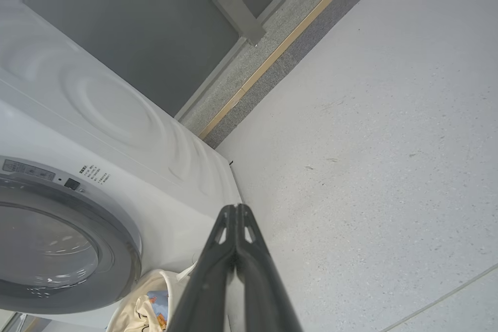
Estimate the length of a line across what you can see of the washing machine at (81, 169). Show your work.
True size: about 81.7 cm
Edges: (81, 48), (81, 324)
Size in the image = 324 - 48 = 276 px
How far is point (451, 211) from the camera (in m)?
0.421
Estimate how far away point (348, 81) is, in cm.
78.4
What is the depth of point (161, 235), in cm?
58.8
